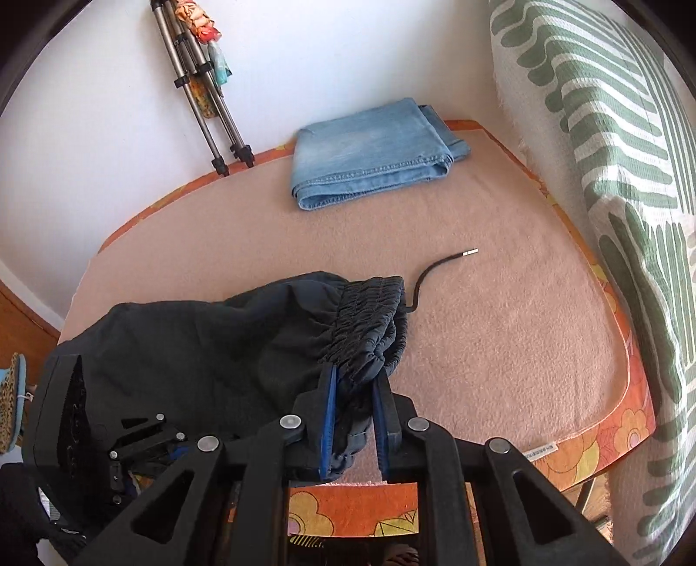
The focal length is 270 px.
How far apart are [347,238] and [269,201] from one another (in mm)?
170

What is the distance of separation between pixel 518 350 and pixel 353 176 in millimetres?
289

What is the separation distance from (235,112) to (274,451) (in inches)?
24.25

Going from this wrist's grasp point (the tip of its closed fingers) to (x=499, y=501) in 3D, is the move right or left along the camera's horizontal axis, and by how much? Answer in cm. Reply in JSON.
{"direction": "right", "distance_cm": 3.5}

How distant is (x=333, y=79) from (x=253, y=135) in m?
0.21

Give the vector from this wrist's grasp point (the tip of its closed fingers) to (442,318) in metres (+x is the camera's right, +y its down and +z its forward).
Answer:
(0.082, -0.022, 0.105)

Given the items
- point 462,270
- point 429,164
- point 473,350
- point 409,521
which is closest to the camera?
point 409,521

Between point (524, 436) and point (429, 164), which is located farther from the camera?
point (429, 164)

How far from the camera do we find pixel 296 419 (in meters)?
0.08

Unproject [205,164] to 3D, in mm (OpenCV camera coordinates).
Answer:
(-360, -336, 523)

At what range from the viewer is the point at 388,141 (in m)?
0.36

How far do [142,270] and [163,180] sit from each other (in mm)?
314

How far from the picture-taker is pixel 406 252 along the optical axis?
28.2cm

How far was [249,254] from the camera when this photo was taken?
0.33 metres

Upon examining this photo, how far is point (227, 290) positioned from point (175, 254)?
178 millimetres

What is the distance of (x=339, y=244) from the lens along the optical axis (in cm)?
30.6

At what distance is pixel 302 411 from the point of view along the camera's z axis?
3.28 inches

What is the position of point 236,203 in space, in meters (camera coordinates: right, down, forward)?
(-0.198, -0.168, 0.409)

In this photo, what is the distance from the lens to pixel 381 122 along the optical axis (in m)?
0.40

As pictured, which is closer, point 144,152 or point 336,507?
point 336,507

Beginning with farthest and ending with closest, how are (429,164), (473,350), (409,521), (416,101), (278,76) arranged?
(416,101), (278,76), (429,164), (473,350), (409,521)

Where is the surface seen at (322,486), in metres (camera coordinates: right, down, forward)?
(-0.023, 0.150, 0.178)

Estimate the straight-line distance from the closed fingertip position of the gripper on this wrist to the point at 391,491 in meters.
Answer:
0.12

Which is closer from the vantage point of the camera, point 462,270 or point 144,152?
point 462,270

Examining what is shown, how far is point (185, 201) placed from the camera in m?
0.48

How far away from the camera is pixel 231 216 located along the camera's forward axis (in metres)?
0.39

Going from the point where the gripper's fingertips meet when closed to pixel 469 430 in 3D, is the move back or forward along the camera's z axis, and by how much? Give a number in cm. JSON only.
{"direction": "forward", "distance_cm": 4.9}
